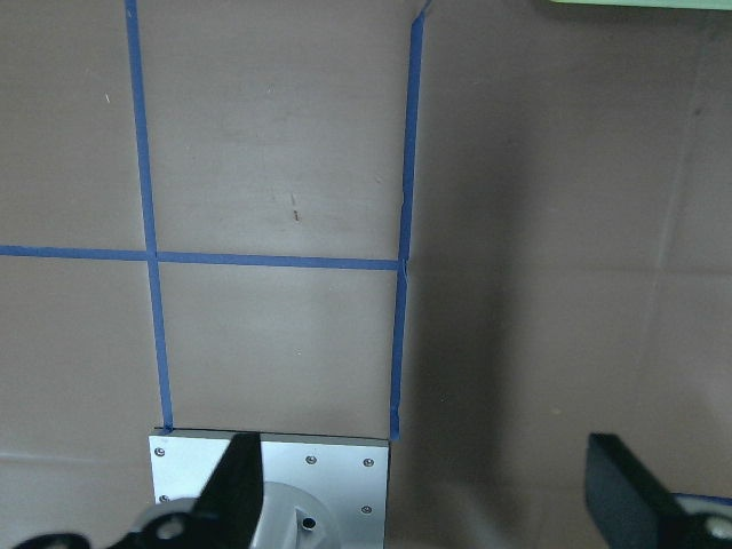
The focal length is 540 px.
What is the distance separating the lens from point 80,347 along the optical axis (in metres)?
0.54

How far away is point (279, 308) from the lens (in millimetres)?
518

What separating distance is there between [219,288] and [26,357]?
22.0 cm

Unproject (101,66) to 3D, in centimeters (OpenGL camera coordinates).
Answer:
(-23.6, 17.8, -45.9)

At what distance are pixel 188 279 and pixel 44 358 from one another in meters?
0.18

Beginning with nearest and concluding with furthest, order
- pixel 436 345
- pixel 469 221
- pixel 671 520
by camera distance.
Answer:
1. pixel 671 520
2. pixel 469 221
3. pixel 436 345

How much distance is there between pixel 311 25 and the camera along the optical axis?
0.44 metres

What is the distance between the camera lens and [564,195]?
47.8 cm

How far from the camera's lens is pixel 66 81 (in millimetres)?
463

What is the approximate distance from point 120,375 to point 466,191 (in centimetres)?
39.0

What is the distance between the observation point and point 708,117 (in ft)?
1.49

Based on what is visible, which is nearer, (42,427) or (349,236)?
(349,236)

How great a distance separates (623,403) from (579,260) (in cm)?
15.9

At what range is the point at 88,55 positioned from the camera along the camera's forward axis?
456 mm

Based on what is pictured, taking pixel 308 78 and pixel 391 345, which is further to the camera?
pixel 391 345

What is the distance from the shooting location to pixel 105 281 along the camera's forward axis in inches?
20.36

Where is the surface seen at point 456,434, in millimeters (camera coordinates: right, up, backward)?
(84, -164, -549)

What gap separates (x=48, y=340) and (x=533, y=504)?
0.53 m

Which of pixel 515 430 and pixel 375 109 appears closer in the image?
pixel 375 109

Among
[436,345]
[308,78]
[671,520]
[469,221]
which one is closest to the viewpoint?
[671,520]

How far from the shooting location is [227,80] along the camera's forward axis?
0.46 meters

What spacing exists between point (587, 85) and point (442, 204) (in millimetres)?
156

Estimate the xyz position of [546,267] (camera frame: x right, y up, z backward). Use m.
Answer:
(0.159, 0.007, -0.497)
